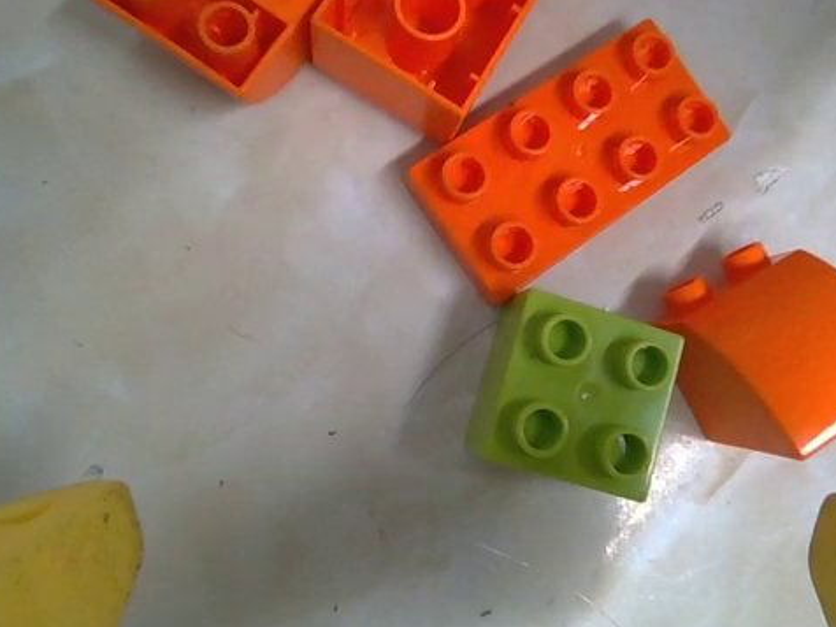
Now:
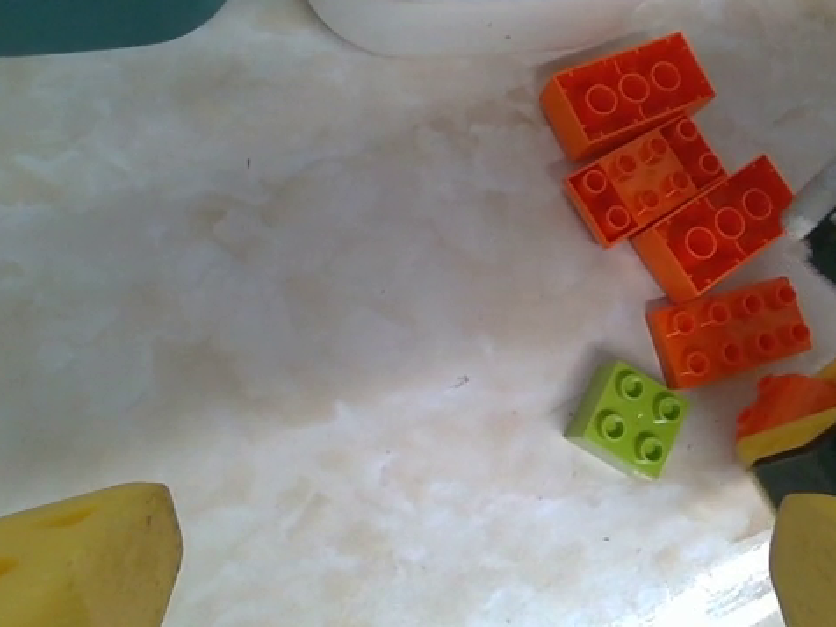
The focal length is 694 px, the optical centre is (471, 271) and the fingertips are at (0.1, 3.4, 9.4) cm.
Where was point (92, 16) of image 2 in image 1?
out of view
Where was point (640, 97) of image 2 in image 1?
out of view
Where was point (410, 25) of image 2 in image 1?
out of view
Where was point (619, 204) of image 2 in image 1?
out of view
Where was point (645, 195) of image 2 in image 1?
out of view
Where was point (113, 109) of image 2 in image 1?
out of view
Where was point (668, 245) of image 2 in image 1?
[361, 40]
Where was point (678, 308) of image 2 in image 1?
[446, 151]
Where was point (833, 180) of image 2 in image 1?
out of view
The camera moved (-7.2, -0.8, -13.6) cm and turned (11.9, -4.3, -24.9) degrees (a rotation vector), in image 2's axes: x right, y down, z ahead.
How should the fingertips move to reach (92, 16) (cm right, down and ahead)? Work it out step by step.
Same point in image 1: out of view, so can't triangulate
Depth ≈ 22.1 cm
Right of the camera ≈ -12.2 cm
Down from the camera ≈ -8.2 cm
Offset = (right, down, depth) − fingertips = (-12.2, -8.2, 22.1) − (0.1, 3.4, 9.4) = (-12.3, -11.6, 12.7) cm
If I closed now, would that point be between the fingertips? no
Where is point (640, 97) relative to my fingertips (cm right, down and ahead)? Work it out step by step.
Same point in image 1: out of view, so can't triangulate
Depth ≈ 28.0 cm
Right of the camera = (x − centre x) × depth / focal length = (640 − 471) × 28.0 / 694 = 6.8 cm
Down from the camera = (y − centre y) × depth / focal length = (97 − 271) × 28.0 / 694 = -7.0 cm
Offset = (right, down, depth) − fingertips = (6.8, -7.0, 28.0) − (0.1, 3.4, 9.4) = (6.7, -10.4, 18.6) cm
If I closed now, would that point be between the fingertips? no
